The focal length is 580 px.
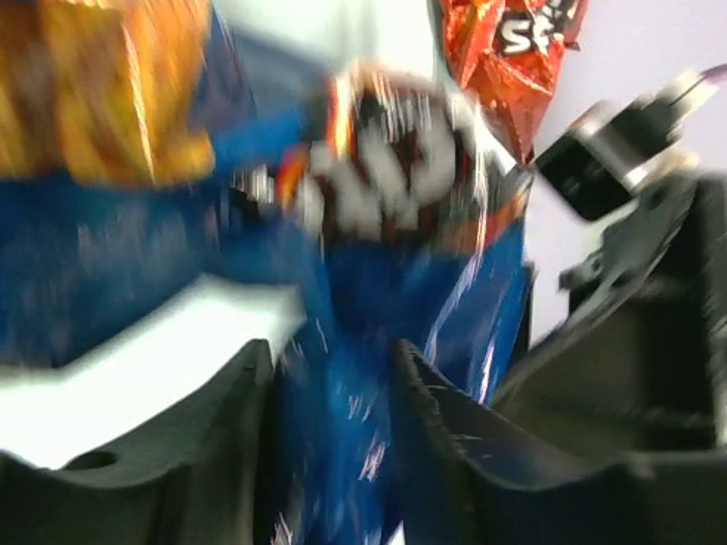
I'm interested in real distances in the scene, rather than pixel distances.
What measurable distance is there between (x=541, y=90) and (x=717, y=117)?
279 mm

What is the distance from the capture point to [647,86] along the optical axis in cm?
55.9

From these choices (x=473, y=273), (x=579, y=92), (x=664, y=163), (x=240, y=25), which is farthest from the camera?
(x=579, y=92)

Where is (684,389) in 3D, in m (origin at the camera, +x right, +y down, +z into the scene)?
(0.094, 0.034, 0.172)

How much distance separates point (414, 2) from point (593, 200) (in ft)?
0.449

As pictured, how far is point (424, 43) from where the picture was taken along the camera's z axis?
326 mm

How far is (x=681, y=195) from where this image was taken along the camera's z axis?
0.593 feet

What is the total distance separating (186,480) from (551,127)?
2.064 ft

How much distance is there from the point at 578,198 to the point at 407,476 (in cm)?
19.9

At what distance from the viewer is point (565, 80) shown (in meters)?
0.596

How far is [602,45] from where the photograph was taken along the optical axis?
56.1 centimetres

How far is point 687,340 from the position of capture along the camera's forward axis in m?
0.176

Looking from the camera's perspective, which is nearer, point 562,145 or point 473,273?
point 473,273

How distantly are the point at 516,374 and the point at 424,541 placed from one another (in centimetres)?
9.4

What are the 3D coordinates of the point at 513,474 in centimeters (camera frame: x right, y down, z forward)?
(1.7, 2.3, 6.5)

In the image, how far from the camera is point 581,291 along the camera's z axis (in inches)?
9.99

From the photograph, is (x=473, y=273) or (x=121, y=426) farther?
(x=121, y=426)

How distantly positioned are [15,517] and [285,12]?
0.705 feet

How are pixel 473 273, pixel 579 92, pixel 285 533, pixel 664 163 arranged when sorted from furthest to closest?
pixel 579 92 → pixel 664 163 → pixel 473 273 → pixel 285 533

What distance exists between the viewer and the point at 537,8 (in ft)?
1.073

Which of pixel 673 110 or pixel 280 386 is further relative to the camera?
pixel 673 110

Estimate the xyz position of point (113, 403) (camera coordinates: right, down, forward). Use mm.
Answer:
(-93, 49, 207)

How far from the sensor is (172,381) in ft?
0.767
